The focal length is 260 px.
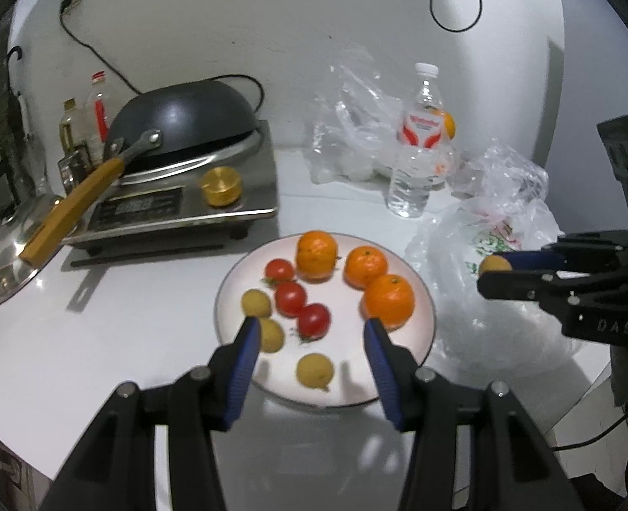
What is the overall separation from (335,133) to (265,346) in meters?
0.34

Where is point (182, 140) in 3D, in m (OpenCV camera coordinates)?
(-0.182, -0.160, 0.304)

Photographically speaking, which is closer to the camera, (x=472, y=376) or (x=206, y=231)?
(x=472, y=376)

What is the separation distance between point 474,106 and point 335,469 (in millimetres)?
889

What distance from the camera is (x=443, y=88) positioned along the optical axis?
55.6 cm

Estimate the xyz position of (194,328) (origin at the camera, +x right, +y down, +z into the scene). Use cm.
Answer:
(-10.6, 6.4, 20.9)

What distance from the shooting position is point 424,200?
14.13 inches

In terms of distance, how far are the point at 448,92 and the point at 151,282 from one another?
2.666ft

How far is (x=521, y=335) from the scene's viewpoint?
0.20m

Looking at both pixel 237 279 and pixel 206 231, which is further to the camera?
pixel 206 231

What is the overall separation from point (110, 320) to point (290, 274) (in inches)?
7.70

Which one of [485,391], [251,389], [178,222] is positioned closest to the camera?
[485,391]

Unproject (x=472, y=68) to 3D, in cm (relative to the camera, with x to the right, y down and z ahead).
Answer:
(46.7, -54.9, 50.9)

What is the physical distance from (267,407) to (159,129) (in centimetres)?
36.0

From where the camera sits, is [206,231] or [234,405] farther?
[206,231]

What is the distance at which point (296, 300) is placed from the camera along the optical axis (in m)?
0.21

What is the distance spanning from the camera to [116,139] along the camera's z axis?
10.96 inches

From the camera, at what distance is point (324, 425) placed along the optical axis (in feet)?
0.50

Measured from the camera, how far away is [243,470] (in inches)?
4.78

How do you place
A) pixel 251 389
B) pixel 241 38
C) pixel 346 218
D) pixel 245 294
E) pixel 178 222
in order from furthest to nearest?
pixel 241 38, pixel 346 218, pixel 178 222, pixel 245 294, pixel 251 389

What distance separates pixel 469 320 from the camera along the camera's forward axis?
217 mm

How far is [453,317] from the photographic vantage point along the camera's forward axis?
0.21m

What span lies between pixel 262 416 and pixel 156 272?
20.1 centimetres
